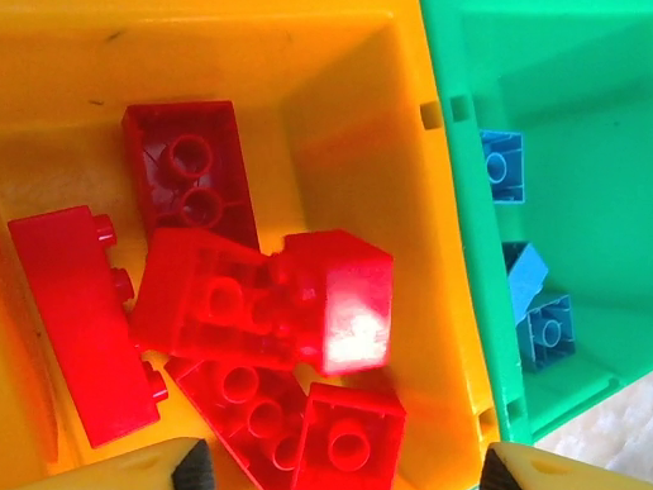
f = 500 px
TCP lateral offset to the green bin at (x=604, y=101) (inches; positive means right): +4
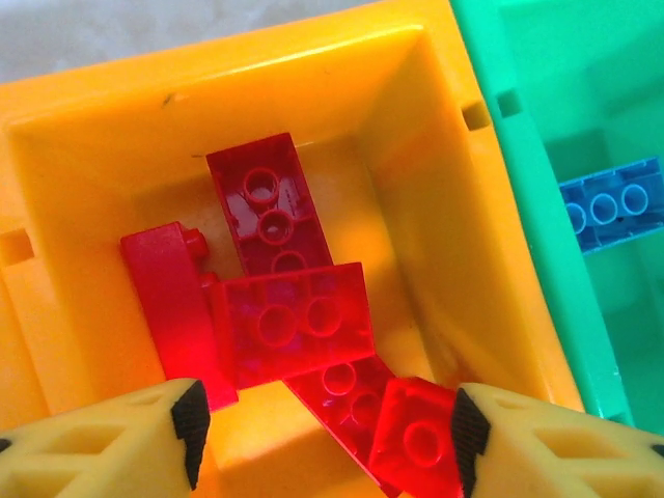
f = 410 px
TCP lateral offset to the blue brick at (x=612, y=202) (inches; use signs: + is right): +5
